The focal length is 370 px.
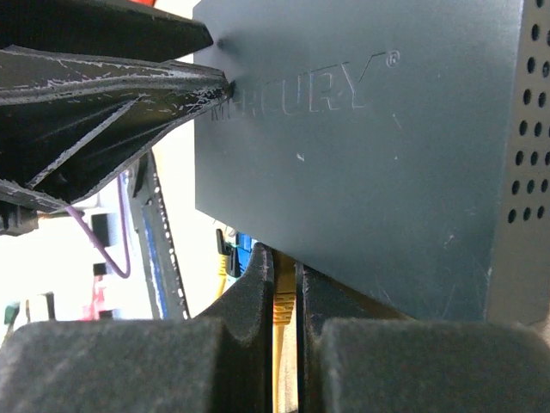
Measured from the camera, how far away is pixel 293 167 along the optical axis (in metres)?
0.112

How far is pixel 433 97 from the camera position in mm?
70

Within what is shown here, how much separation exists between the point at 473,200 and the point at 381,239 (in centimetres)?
2.4

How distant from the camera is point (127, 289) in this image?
0.587 m

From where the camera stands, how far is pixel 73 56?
11.3cm

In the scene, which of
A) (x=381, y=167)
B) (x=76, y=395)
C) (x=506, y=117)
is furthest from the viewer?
(x=381, y=167)

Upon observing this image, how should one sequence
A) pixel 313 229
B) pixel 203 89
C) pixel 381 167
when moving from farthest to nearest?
1. pixel 203 89
2. pixel 313 229
3. pixel 381 167

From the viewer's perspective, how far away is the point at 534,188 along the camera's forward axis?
65 millimetres

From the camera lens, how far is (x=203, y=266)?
0.274m

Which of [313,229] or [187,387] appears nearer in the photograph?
[187,387]

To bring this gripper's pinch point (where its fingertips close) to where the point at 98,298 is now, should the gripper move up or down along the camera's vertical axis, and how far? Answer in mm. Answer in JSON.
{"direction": "down", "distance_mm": 178}

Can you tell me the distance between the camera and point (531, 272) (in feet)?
0.224

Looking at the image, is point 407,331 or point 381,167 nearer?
point 407,331

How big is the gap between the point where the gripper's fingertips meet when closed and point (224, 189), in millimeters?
43

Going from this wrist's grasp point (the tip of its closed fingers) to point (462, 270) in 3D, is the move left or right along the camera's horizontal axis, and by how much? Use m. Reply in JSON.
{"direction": "right", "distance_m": 0.031}

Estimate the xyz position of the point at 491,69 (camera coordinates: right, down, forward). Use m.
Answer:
(0.036, -0.023, 0.061)

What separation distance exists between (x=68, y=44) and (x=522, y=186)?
0.148 m

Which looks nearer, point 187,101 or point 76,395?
point 76,395

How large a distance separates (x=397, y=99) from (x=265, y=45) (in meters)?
0.060

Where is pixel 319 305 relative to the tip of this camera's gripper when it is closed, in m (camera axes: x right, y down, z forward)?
(0.006, -0.006, -0.063)

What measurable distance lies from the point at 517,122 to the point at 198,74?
0.105m

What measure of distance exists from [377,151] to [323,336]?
5.7 cm

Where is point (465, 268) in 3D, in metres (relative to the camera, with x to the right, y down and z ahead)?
(0.035, 0.012, 0.067)

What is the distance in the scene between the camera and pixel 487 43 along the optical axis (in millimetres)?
61

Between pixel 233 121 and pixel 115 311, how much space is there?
2.257ft

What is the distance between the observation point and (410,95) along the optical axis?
75 mm

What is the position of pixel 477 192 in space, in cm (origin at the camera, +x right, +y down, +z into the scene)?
(3.6, -0.2, 6.4)
